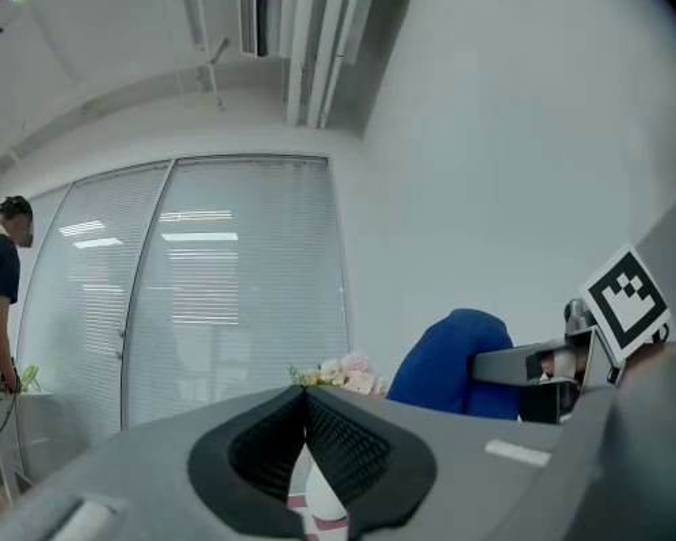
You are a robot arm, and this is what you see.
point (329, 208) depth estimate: 120.0 cm.
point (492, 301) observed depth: 53.4 cm.
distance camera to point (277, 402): 8.0 cm.
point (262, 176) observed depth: 118.9 cm.
